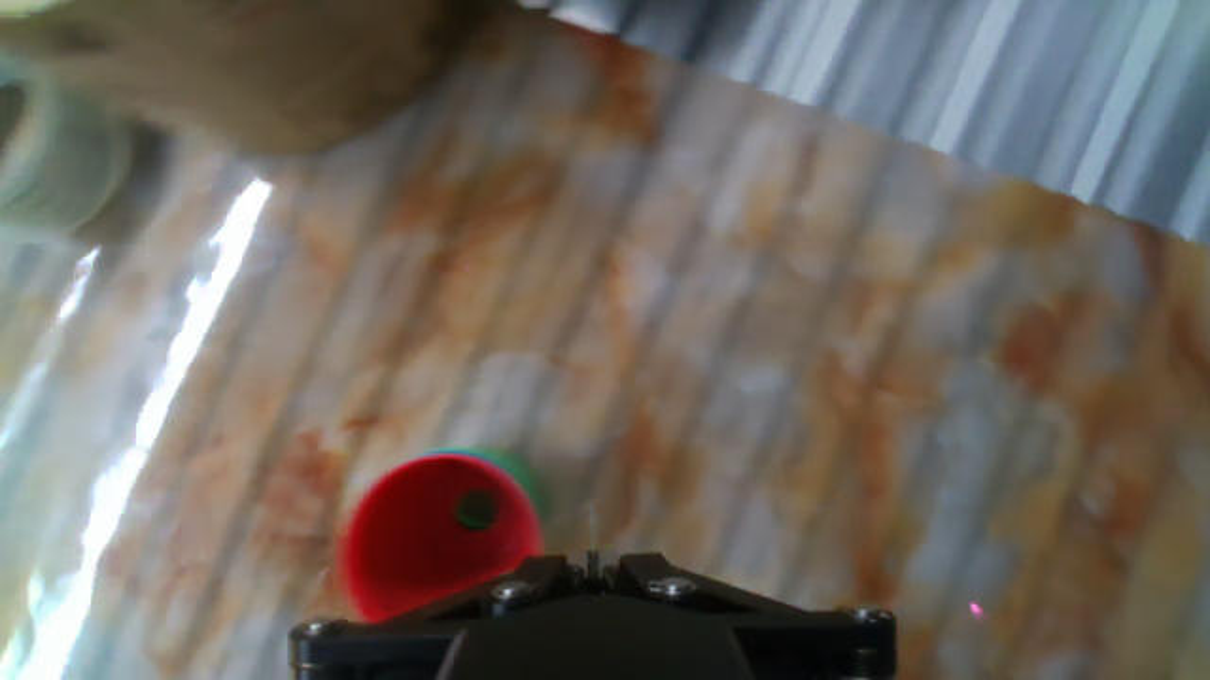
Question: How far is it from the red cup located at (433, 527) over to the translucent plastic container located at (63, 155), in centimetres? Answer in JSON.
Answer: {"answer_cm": 24.9}

